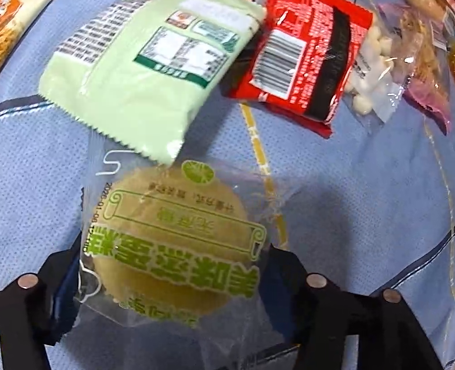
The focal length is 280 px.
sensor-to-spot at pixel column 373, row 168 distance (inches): 6.2
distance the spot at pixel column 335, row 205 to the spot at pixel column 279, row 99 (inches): 2.6
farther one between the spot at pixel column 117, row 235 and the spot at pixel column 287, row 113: spot at pixel column 287, row 113
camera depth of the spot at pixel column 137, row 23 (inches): 4.1
